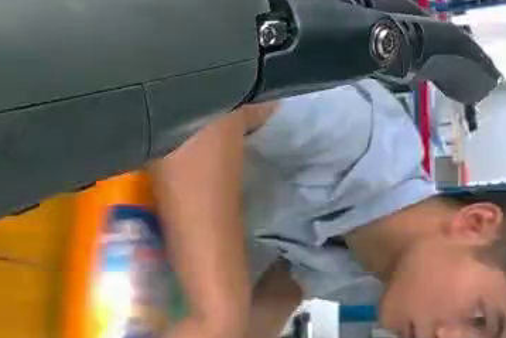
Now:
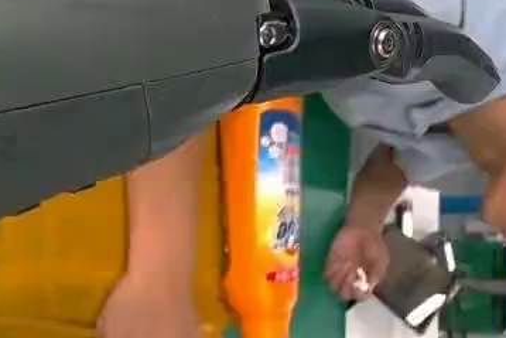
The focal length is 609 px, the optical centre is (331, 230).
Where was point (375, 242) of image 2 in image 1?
out of view
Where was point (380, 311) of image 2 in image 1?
out of view
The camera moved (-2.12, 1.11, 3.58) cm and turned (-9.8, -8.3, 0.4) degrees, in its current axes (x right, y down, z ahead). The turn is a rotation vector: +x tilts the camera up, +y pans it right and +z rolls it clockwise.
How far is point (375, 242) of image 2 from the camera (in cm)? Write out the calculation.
In image 1: out of view, so can't triangulate
Depth by eye ≈ 84.2 cm
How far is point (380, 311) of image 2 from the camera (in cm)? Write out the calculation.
In image 1: out of view, so can't triangulate
Depth by eye ≈ 106.1 cm
